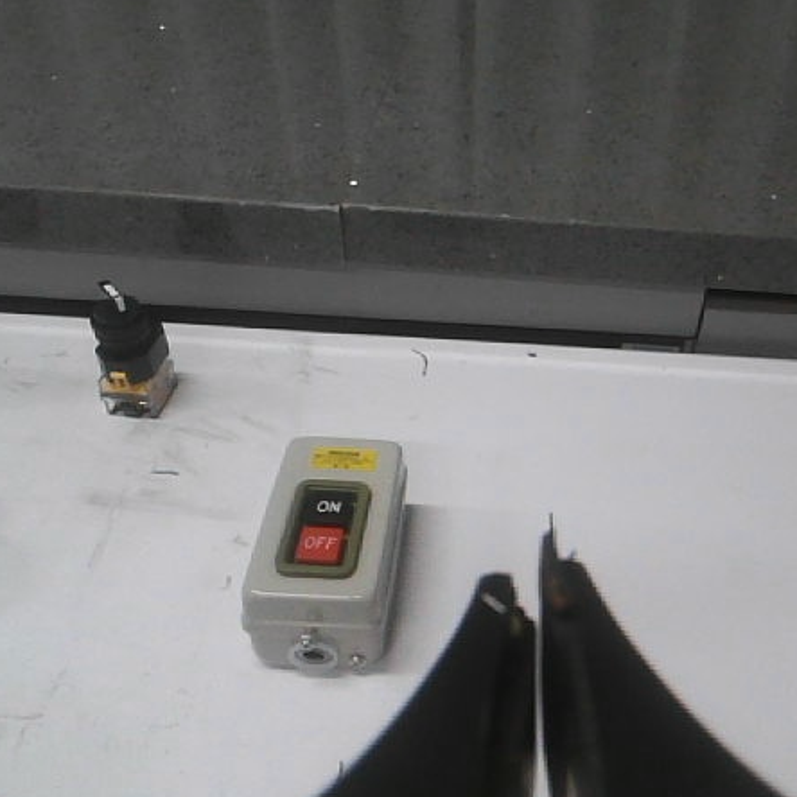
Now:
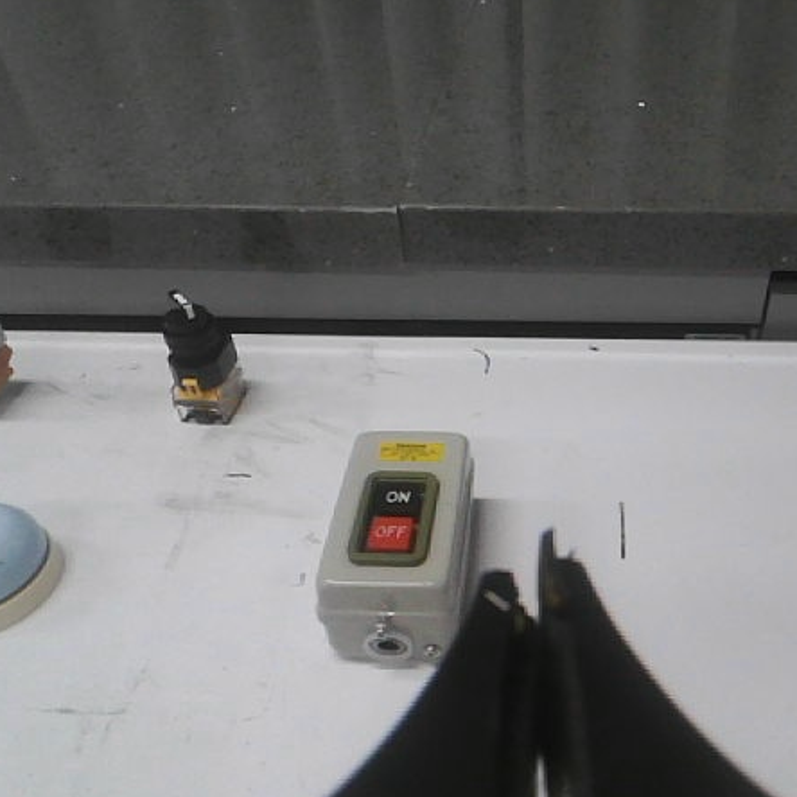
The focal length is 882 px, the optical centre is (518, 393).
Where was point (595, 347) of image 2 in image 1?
[533, 353]
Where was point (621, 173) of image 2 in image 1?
[566, 182]
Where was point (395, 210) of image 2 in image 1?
[337, 209]
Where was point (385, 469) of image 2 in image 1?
[316, 477]
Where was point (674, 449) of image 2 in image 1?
[605, 460]
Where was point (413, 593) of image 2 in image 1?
[340, 605]
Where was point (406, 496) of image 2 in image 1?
[337, 506]
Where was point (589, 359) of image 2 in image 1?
[527, 366]
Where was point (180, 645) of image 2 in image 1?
[100, 648]
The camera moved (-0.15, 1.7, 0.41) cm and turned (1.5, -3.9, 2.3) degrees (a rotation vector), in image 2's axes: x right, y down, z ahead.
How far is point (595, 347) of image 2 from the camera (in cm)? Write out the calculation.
Match in image 1: (533, 353)
Lens distortion: small
Without the rotation = (533, 353) rotated by (-1.5, 3.9, -2.3) degrees = (592, 374)
Parallax in y = 374 - 347 = 27 px
Pixels from centre = 374 - 393 = -19 px
Depth = (focal length · move down - pixels from centre · move ahead) / parallax = (882 · 1.7 - (-19) · 0.41) / 27 = (1499.4 - (-7.79)) / 27 = 1507.19 / 27 = 55.8 cm
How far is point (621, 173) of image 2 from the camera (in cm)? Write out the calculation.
Match in image 1: (566, 182)
Lens distortion: small
Without the rotation = (566, 182) rotated by (-1.5, 3.9, -2.3) degrees = (618, 202)
Parallax in y = 202 - 173 = 29 px
Pixels from centre = 202 - 393 = -191 px
Depth = (focal length · move down - pixels from centre · move ahead) / parallax = (882 · 1.7 - (-191) · 0.41) / 29 = (1499.4 - (-78.31)) / 29 = 1577.71 / 29 = 54.4 cm
